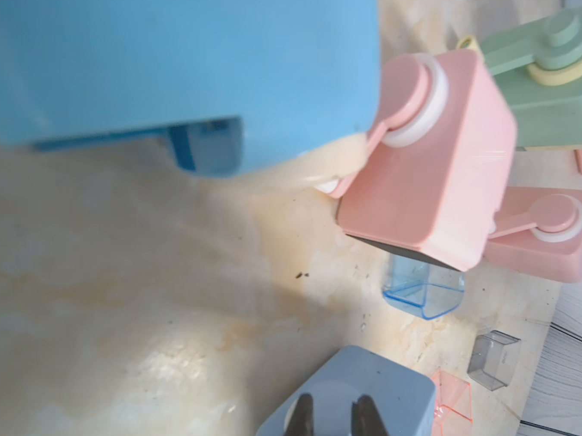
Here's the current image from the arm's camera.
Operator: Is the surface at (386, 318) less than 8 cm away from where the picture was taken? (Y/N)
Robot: N
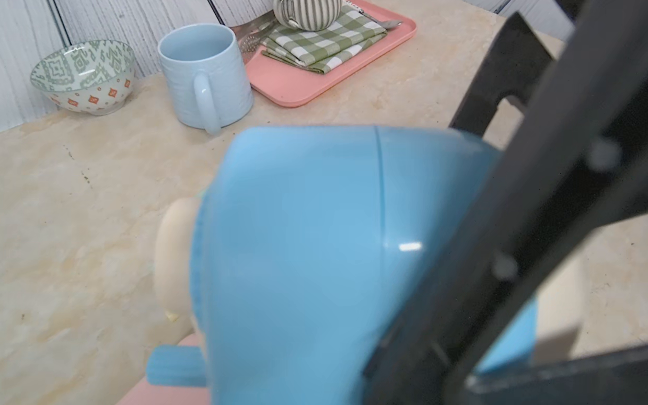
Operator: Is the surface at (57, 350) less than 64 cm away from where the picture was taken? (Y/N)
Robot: Y
